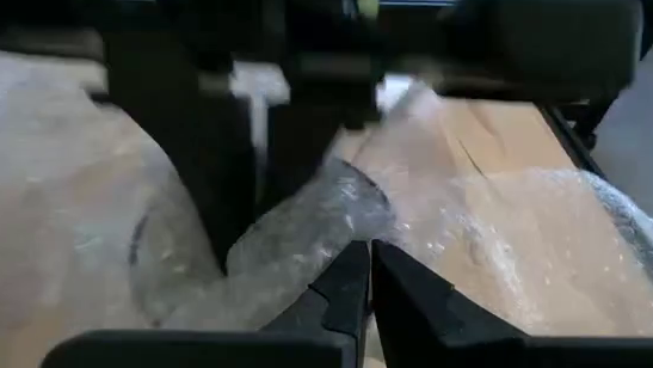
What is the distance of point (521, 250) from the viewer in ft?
0.845

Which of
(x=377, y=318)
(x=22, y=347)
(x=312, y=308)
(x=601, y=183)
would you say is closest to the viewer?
(x=312, y=308)

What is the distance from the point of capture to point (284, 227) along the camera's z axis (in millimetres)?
146

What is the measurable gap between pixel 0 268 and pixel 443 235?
0.972 ft

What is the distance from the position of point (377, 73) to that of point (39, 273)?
25.7cm

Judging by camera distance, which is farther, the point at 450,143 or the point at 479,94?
the point at 450,143

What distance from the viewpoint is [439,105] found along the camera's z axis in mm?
386

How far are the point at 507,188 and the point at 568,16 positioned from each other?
221 millimetres

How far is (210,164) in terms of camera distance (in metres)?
0.142

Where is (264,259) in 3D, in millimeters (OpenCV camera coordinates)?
(-23, 29, 146)

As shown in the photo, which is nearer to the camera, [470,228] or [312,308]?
[312,308]

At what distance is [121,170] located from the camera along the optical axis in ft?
1.043

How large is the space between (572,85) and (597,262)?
20.0 centimetres

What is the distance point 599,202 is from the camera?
11.31 inches

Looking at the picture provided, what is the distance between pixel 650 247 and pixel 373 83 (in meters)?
0.256

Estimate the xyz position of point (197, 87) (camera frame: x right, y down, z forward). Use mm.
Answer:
(-42, -31, 126)

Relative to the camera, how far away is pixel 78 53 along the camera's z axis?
0.404 feet

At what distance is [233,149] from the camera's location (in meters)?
0.139

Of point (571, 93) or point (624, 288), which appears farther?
point (624, 288)

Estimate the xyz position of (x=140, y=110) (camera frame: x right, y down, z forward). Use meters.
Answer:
(-0.062, -0.024, 0.130)

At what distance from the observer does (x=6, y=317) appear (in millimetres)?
230

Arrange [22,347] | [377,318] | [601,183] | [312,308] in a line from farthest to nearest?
[601,183], [22,347], [377,318], [312,308]
